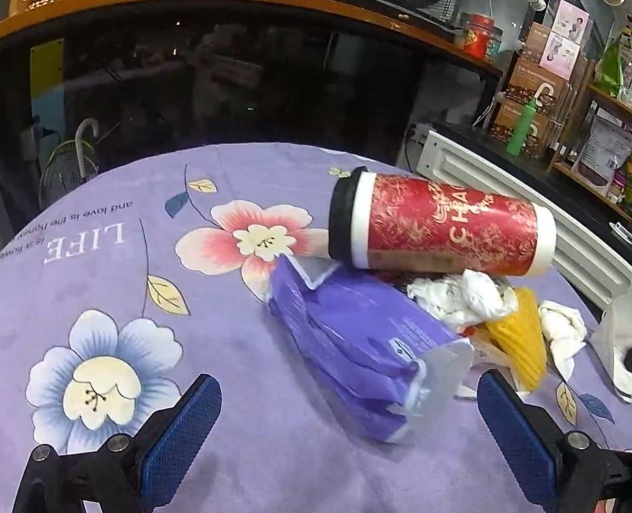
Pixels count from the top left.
In terms of distance from the camera, does the yellow ribbed wrapper @ (520, 345) exceed the spot at pixel (267, 184)?

no

In terms of distance from the camera, does the purple flowered cloth @ (86, 298) exceed the spot at pixel (256, 117)?

no

In terms of distance from the camera, does the crumpled purple bag @ (355, 345) exceed the spot at pixel (500, 322)?

no

